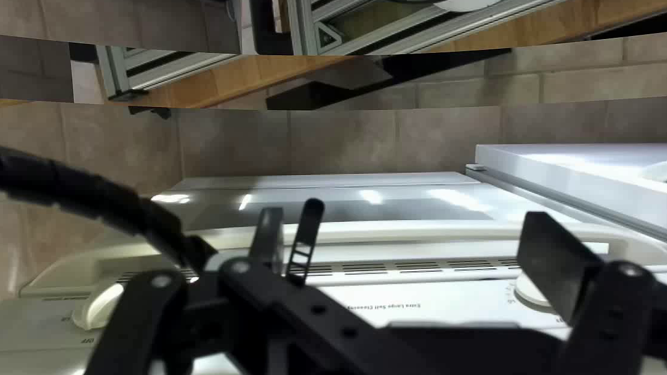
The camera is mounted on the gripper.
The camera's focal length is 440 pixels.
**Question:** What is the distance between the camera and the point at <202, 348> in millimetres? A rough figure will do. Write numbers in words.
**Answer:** one hundred fourteen millimetres

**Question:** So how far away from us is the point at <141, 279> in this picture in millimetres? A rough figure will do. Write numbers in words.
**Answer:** one hundred six millimetres

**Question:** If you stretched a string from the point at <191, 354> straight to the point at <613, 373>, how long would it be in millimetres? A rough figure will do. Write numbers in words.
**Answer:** ninety-two millimetres

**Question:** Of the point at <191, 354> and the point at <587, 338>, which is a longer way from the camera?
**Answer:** the point at <191, 354>

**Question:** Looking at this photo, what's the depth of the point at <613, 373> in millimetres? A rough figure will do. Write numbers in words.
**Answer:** seventy-six millimetres

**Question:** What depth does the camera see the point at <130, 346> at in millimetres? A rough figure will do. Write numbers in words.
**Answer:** eighty-six millimetres

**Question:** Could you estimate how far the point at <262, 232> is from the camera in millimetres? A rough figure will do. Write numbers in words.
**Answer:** one hundred thirty-eight millimetres

